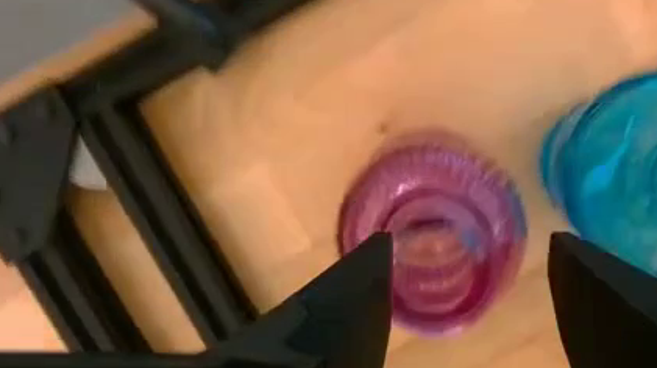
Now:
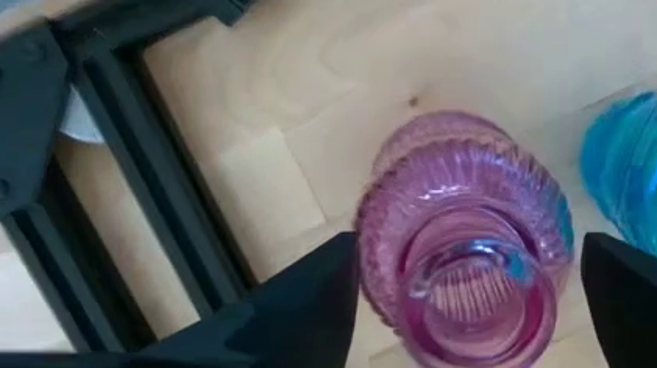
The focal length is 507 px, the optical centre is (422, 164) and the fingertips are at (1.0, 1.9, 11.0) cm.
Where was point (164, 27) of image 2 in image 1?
[157, 80]
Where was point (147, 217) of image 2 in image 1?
[151, 252]
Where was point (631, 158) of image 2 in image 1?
[564, 156]
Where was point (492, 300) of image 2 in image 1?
[450, 273]
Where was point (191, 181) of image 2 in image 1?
[188, 217]
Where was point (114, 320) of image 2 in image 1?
[121, 348]
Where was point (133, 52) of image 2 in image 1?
[131, 105]
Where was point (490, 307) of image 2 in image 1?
[449, 279]
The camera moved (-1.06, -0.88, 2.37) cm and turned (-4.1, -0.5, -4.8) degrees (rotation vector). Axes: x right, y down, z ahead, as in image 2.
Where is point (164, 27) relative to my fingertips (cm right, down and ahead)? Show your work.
In image 1: (157, 80)
Lens distortion: small
Corrected for the turn = (157, 80) rotated by (4.1, 0.5, 4.8) degrees = (168, 21)
Disparity in y = 21 − 27 = -6 px, too small to triangulate
Estimated depth ≈ 19.4 cm
Right of the camera = (x − centre x) × depth / focal length = (164 − 422) × 19.4 / 507 = -9.9 cm
Down from the camera = (y − centre y) × depth / focal length = (27 − 164) × 19.4 / 507 = -5.2 cm
From the fingertips = (right, down, depth) − fingertips = (-9.9, -5.2, 19.4) − (1.0, 1.9, 11.0) = (-10.9, -7.1, 8.4) cm
Between the fingers? no
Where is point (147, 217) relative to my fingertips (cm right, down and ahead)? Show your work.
In image 1: (151, 252)
Lens distortion: small
Corrected for the turn = (151, 252) rotated by (4.1, 0.5, 4.8) degrees = (154, 192)
Disparity in y = 192 − 217 = -25 px
Pixels from centre = 192 − 164 = 28 px
Depth = (focal length × move down − pixels from centre × move ahead) / disparity = (507 × (-0.88) − 28 × 2.37) / (-25) = (-446.16 − 66.36) / (-25) = -512.52 / (-25) = 20.5 cm
Right of the camera = (x − centre x) × depth / focal length = (147 − 422) × 20.5 / 507 = -11.1 cm
Down from the camera = (y − centre y) × depth / focal length = (217 − 164) × 20.5 / 507 = 2.1 cm
From the fingertips = (right, down, depth) − fingertips = (-11.1, 2.1, 20.5) − (1.0, 1.9, 11.0) = (-12.1, 0.2, 9.5) cm
Between the fingers? no
